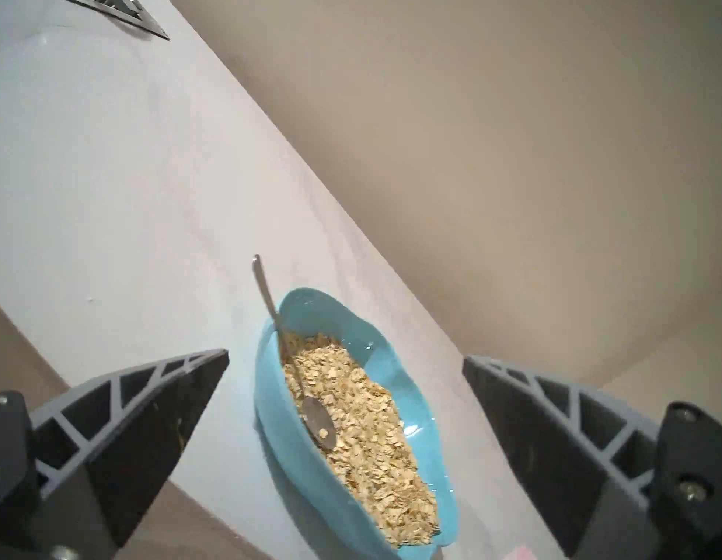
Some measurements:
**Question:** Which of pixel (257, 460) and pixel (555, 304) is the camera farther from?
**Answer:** Pixel (555, 304) is further away.

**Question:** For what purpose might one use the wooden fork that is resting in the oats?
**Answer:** The utensil resting in the oats is a metal spoon, not a wooden fork.

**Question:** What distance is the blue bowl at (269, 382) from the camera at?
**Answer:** Depth: 22 cm.

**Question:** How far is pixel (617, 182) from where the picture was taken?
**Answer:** Somewhere near 106 cm.

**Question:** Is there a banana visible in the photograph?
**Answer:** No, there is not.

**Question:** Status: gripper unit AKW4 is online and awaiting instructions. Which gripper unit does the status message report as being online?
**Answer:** The status message reports that gripper unit AKW4 is online.

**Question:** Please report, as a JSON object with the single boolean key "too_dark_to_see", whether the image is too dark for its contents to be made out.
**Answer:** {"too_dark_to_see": false}

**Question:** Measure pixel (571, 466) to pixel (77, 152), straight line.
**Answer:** About 35 cm apart.

